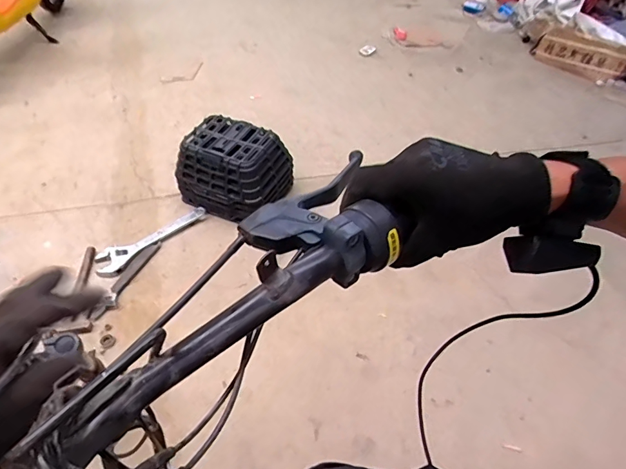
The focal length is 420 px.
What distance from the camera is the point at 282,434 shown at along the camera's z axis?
878 millimetres

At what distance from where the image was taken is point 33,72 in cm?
212.6

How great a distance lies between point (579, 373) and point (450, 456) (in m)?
0.390

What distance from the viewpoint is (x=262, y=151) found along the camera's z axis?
1.230 metres

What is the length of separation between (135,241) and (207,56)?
4.230ft

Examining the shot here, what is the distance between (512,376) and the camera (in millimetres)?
982

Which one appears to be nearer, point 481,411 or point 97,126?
point 481,411

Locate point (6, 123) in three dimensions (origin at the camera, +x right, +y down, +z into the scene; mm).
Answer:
(-1237, -449, 1694)

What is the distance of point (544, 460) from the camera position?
87.6 centimetres

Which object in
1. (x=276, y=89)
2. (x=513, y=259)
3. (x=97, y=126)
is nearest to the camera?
(x=513, y=259)

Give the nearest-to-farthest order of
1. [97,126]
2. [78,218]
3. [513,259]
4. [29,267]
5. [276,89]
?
[513,259]
[29,267]
[78,218]
[97,126]
[276,89]

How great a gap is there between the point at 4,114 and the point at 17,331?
188.8 centimetres

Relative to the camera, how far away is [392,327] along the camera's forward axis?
106.6 cm

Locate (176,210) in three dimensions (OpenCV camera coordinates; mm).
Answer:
(-434, -75, 1338)

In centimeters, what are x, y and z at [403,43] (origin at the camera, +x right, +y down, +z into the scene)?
(55.4, -117.4, 258.1)

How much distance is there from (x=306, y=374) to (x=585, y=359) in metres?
0.670

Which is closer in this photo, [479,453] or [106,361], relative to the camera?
[479,453]

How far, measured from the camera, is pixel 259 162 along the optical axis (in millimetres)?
1217

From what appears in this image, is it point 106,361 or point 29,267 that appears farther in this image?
point 29,267

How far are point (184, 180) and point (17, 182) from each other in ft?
2.068

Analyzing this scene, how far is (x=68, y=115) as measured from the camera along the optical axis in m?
1.726

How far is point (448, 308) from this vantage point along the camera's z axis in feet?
3.653

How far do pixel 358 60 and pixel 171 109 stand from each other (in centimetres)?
111.7
